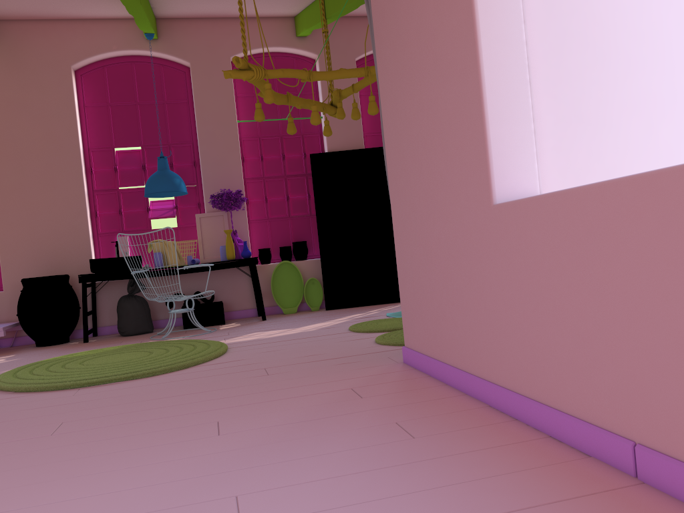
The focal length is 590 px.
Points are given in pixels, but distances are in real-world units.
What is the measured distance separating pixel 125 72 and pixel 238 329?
397 centimetres

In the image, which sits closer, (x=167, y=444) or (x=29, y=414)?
(x=167, y=444)

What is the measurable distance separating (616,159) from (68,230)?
22.5 ft

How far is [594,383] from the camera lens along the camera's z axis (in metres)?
2.00

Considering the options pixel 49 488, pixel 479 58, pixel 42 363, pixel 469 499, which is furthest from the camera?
pixel 42 363

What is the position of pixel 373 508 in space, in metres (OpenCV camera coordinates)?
(0.09, 0.75, 1.80)

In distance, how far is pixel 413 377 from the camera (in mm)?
3515

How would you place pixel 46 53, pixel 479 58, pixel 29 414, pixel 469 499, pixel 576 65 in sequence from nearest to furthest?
1. pixel 469 499
2. pixel 479 58
3. pixel 576 65
4. pixel 29 414
5. pixel 46 53

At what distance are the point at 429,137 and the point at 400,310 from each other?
13.8ft

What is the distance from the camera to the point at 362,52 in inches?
337

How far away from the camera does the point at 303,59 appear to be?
8566 millimetres

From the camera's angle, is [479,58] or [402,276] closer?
[479,58]

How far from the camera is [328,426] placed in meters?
2.71

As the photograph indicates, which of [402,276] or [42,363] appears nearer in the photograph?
[402,276]

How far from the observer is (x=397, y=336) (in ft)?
16.2

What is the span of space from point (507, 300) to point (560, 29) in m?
1.29

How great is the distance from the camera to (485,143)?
2580 mm

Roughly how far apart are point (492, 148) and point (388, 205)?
18.9 feet

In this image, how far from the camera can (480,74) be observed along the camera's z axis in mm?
2567

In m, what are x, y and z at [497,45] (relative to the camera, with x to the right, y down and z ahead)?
(0.68, -0.95, 2.58)

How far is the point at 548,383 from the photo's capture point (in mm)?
2282

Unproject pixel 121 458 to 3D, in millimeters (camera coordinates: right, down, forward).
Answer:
(-945, 836, 2536)

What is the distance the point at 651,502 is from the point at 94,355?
498 cm
